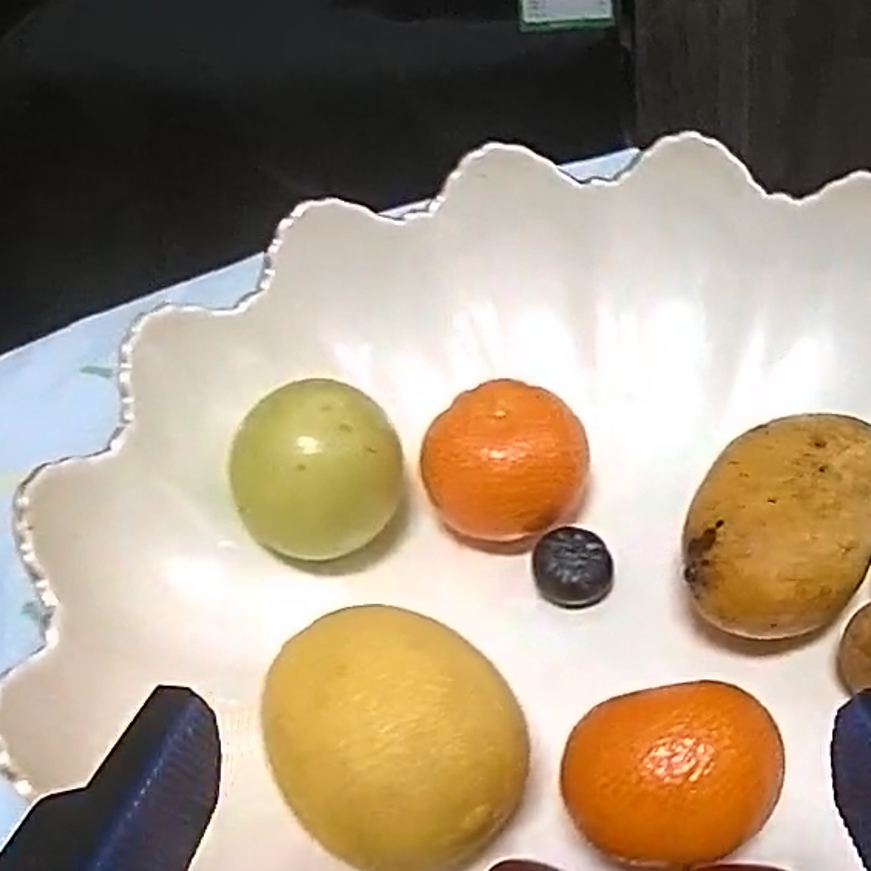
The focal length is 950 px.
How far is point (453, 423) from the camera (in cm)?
25.1
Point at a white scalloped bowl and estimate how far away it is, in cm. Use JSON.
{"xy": [686, 308], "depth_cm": 29.4}
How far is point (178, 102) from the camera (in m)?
0.43
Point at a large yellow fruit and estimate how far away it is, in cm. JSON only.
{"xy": [394, 738], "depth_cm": 17.5}
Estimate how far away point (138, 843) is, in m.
0.09
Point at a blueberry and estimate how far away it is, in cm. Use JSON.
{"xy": [575, 565], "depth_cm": 24.5}
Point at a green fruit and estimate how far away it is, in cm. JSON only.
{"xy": [317, 467], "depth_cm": 23.8}
